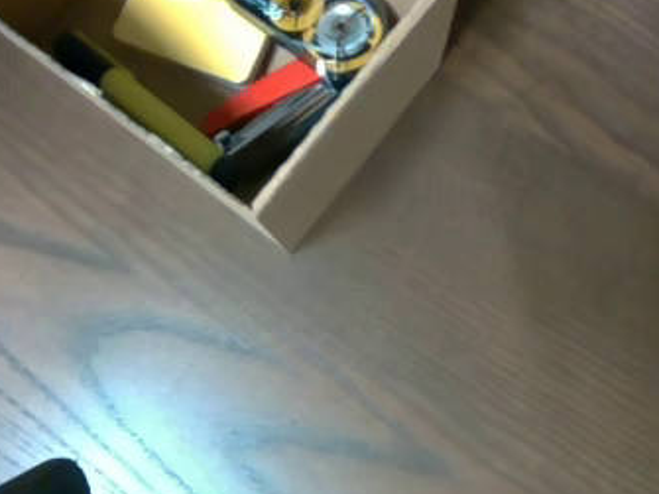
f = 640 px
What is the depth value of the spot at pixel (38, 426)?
33.8cm.
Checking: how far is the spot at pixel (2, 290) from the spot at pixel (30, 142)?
8.0cm.
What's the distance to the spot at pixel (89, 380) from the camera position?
34.0cm.
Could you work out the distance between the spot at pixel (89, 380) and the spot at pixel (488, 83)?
26.6cm.
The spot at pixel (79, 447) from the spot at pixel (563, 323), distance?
25.9cm.
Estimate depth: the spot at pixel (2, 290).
35.1cm.
